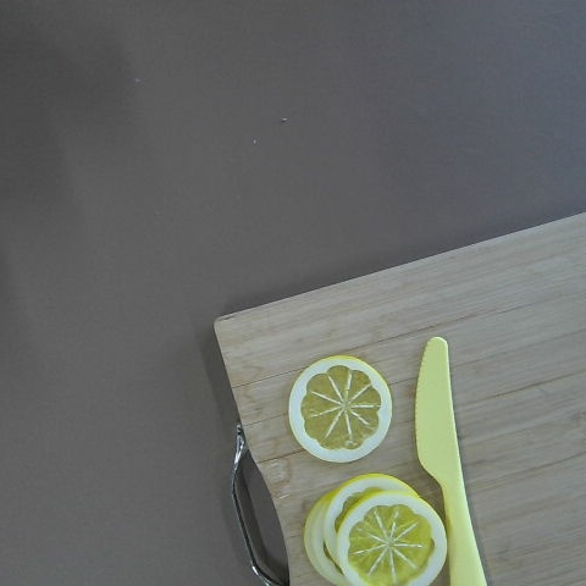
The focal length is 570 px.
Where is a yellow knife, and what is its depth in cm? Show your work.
Location: (436, 432)
Endpoints: (424, 467), (460, 461)
Span in the image = sqrt((460 - 424)^2 + (467 - 461)^2) = 36 px
True span ≈ 2.0 cm
Distance from the camera = focal length * true span / span in the image = 570 * 2.0 / 36 = 31.7 cm
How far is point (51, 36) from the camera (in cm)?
34.3
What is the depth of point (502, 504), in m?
0.319
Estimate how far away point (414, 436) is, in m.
0.320
